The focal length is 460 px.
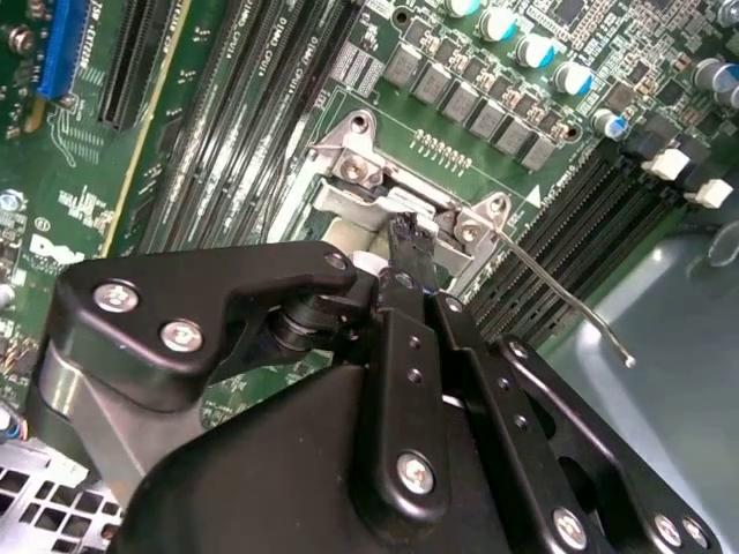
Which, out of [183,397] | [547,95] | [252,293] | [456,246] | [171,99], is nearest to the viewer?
[183,397]

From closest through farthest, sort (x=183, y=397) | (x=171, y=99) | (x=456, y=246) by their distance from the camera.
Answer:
(x=183, y=397) < (x=171, y=99) < (x=456, y=246)

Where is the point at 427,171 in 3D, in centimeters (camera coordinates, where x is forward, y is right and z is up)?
(15.5, 2.0, 3.5)

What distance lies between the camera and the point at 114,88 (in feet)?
0.431

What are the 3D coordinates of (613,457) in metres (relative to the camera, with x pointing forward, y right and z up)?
(0.093, 0.050, -0.037)

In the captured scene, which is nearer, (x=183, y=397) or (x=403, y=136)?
(x=183, y=397)

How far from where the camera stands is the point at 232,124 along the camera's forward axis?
144mm

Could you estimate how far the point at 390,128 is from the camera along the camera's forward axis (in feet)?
0.484

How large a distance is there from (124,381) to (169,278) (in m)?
0.020

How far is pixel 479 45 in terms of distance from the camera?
135 mm

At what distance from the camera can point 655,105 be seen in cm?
14.5

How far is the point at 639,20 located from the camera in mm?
132

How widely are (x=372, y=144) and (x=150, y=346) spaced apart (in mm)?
105

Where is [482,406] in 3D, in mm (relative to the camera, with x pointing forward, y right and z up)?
(88, 22, -25)

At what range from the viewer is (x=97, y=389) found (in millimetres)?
66

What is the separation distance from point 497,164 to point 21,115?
0.474 ft

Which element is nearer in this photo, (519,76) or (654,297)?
(519,76)

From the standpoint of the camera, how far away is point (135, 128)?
146 mm

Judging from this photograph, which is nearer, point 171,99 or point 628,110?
point 171,99

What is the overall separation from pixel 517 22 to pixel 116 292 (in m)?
0.128

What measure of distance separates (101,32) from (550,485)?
0.161 m

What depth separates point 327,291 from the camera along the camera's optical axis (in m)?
0.107

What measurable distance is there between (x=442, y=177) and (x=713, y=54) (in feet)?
0.288
